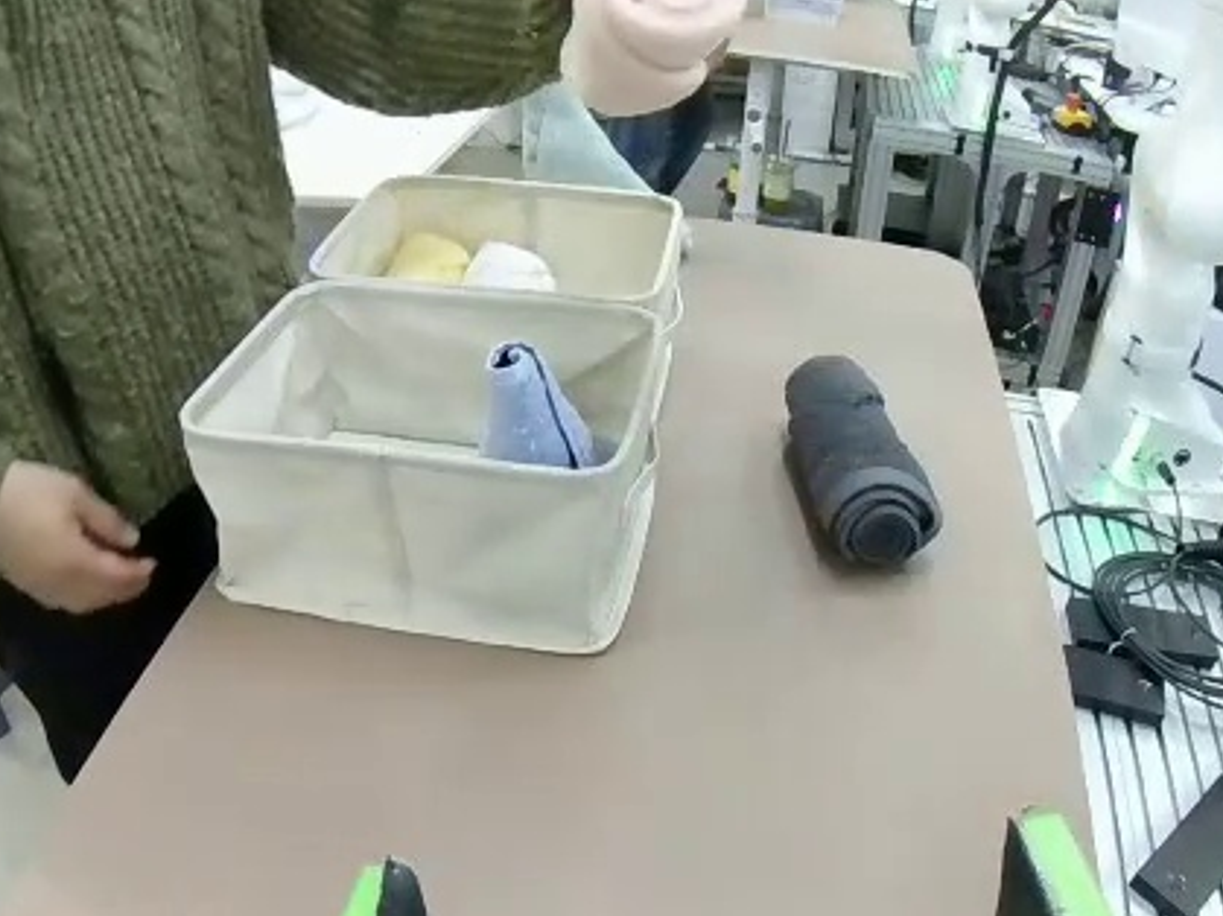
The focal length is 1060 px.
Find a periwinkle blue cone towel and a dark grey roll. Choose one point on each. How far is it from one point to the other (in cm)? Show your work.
Periwinkle blue cone towel: at (532, 427), depth ~ 59.2 cm
Dark grey roll: at (871, 500), depth ~ 70.1 cm
Offset in the image plane ~ 22.4 cm
Depth offset = 70.1 - 59.2 = 10.9 cm
Straight-line distance = sqrt(offset in the image plane**2 + depth offset**2) = sqrt(22.4**2 + 10.9**2) = 24.9 cm
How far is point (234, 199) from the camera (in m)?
0.70
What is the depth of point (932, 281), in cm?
113.9
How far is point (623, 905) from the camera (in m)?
0.53
